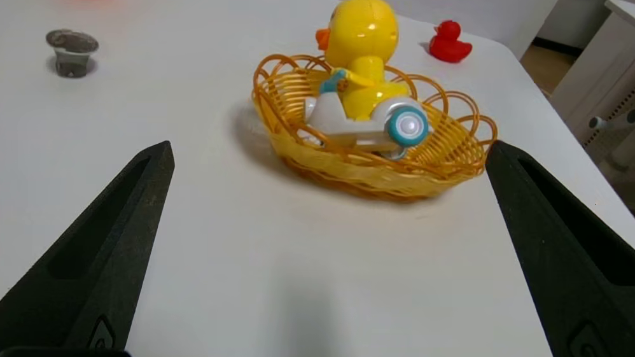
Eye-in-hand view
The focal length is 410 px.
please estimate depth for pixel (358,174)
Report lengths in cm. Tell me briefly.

Relative to the camera, pixel (358,174) sits at a depth of 27.3 centimetres.

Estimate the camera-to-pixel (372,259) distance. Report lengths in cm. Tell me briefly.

The z-distance from the camera to pixel (372,259) is 26.4 centimetres.

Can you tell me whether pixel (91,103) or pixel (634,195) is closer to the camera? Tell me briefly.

Measured from the camera, the closer of pixel (91,103) and pixel (634,195) is pixel (91,103).

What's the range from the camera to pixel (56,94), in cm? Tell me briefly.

The camera is separated from pixel (56,94) by 29.8 centimetres.

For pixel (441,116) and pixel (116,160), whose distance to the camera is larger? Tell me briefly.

Measured from the camera, the farther of pixel (441,116) and pixel (116,160) is pixel (441,116).

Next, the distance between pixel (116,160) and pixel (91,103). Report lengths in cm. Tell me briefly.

Pixel (116,160) and pixel (91,103) are 6.8 centimetres apart.

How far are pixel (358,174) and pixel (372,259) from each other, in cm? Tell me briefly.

From pixel (358,174) to pixel (372,259) it is 5.5 centimetres.

